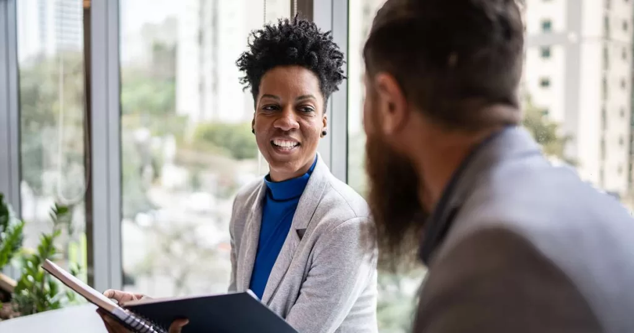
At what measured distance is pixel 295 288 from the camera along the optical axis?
1552 mm

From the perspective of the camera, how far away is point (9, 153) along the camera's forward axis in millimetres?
4512

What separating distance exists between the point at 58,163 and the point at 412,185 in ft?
11.4

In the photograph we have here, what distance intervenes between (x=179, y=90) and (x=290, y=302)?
1.73m

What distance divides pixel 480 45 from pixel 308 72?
921 millimetres

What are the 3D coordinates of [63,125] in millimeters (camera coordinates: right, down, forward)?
(-1565, -250, 3826)

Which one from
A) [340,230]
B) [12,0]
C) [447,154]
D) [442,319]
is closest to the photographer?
[442,319]

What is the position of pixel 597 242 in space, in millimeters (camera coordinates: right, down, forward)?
(298, 81, 660)

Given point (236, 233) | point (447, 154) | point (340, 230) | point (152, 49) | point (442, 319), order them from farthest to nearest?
1. point (152, 49)
2. point (236, 233)
3. point (340, 230)
4. point (447, 154)
5. point (442, 319)

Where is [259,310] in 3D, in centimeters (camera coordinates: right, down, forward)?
(-11, 27, 118)

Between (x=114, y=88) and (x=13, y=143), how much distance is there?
5.71 feet

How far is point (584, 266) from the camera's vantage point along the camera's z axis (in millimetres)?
629

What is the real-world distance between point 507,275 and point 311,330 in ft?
3.07

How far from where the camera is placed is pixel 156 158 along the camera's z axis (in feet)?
10.5

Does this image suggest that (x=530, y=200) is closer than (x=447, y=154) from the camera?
Yes

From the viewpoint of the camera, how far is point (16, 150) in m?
4.52

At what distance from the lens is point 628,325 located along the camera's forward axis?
64 centimetres

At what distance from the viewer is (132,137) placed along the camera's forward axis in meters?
3.29

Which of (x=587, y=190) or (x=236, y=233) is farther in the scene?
(x=236, y=233)

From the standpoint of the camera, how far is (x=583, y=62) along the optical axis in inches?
54.2

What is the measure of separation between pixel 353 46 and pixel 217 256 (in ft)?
4.28

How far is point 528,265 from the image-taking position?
616 millimetres

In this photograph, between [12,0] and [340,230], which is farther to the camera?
[12,0]
